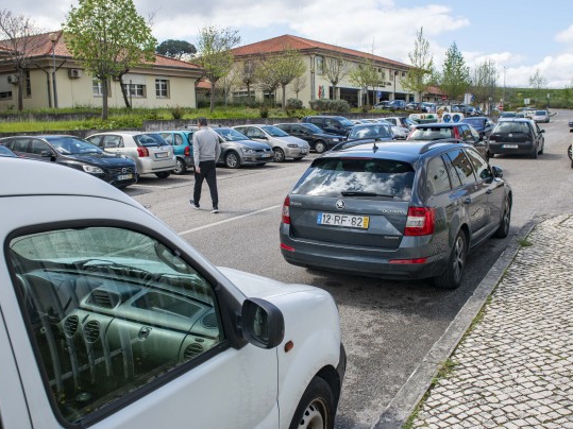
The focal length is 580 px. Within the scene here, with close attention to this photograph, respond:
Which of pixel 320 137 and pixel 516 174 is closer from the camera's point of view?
pixel 516 174

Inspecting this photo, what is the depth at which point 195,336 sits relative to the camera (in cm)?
232

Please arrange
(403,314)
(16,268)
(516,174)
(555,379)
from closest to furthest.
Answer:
1. (16,268)
2. (555,379)
3. (403,314)
4. (516,174)

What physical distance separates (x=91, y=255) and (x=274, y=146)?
23084 millimetres

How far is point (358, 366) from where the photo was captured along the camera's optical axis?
4862 mm

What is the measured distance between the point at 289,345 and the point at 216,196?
31.6ft

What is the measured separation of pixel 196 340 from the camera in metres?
2.31

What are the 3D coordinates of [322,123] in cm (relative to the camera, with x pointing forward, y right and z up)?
(3290, 199, 507)

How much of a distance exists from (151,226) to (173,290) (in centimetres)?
42

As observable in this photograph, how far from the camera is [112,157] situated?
1619 cm

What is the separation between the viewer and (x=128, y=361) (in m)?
2.03

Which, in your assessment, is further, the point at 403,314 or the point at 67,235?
the point at 403,314

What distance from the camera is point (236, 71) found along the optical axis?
5794 cm

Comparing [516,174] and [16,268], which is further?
[516,174]

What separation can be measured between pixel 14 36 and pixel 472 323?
123 feet

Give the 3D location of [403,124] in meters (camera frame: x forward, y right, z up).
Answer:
(39.02, 7.61, 5.88)

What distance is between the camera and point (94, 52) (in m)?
29.5

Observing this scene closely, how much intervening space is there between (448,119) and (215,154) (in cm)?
1308

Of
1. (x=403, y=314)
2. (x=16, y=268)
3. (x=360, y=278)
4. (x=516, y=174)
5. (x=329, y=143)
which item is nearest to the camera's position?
(x=16, y=268)

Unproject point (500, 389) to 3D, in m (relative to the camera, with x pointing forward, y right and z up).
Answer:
(4.24, 1.51, -1.24)

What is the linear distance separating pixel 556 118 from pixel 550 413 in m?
86.8

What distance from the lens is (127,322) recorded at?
2192 millimetres

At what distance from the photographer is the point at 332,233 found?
6.44 meters
